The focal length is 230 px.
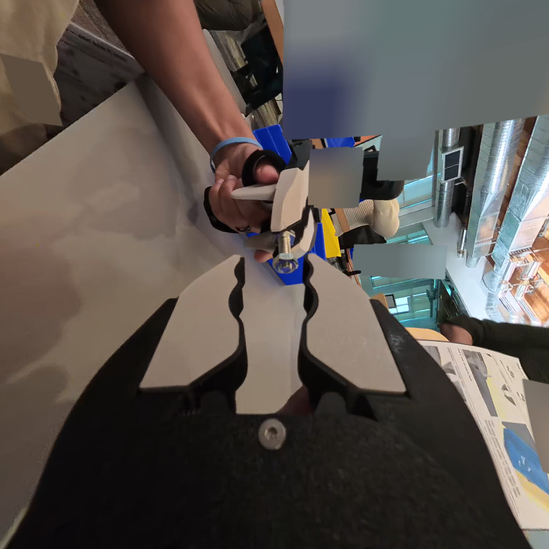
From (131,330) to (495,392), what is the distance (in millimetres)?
657

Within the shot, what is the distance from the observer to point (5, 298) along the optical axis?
0.138 m

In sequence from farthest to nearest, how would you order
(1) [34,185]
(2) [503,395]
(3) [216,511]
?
(2) [503,395], (1) [34,185], (3) [216,511]

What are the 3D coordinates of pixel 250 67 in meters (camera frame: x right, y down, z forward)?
(-0.076, -0.667, 0.742)

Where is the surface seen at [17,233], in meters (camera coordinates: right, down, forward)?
(-0.168, -0.027, 0.150)

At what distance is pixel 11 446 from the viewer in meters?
0.126

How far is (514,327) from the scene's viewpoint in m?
0.696

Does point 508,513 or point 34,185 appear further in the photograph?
point 34,185

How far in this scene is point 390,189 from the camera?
0.735 ft

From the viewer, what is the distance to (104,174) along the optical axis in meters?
0.214

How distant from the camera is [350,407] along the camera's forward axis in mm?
65

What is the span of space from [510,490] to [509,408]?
148 mm

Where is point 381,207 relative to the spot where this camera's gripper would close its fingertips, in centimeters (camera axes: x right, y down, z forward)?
(58.5, -35.9, 111.8)

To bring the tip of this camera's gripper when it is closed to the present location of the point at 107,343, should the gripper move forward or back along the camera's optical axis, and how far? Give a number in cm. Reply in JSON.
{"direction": "forward", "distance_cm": 3.8}

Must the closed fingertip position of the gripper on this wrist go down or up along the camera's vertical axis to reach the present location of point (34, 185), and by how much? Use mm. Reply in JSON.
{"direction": "up", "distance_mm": 54}

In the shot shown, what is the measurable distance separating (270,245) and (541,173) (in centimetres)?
389.0

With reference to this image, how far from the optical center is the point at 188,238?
0.970 ft

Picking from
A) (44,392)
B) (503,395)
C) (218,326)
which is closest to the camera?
(218,326)

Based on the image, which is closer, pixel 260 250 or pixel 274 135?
pixel 260 250

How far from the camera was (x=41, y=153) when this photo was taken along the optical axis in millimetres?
173

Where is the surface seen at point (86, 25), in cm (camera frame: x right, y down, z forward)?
(-85.3, -113.2, 104.7)

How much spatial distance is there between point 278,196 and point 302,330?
0.103 m

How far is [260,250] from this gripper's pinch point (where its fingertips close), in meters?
0.060

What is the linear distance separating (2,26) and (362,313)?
0.269 metres

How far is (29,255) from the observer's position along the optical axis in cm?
15.3

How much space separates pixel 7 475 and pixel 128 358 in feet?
0.455

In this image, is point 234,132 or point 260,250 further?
point 234,132
